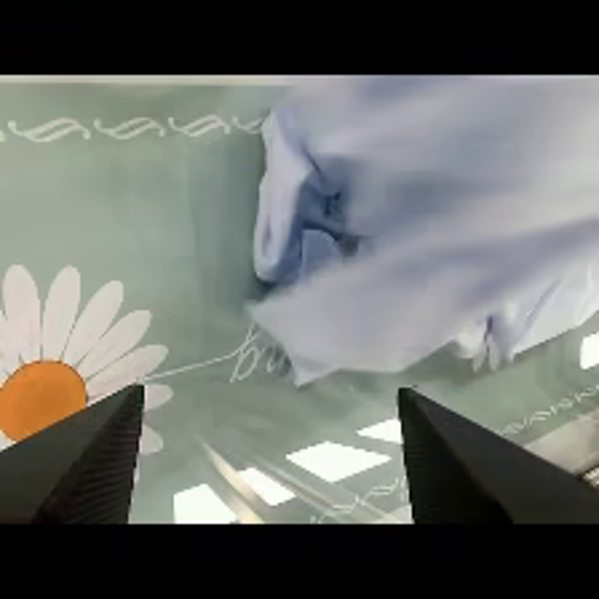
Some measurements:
From the camera, how far is the surface at column 274, row 485? Answer in cm. Tell me briefly.

Roughly 36.0 cm from the viewpoint.

What's the depth to the surface at column 209, row 362? Answer in cm. Tell me briefly.

Around 32.5 cm.

What's the depth to the surface at column 148, row 474? Answer in cm. Tell me briefly.

The camera is 31.2 cm from the surface at column 148, row 474.

Of the surface at column 284, row 220 and the surface at column 92, row 255, which one is farther from the camera? Tell me briefly.

The surface at column 284, row 220 is further.

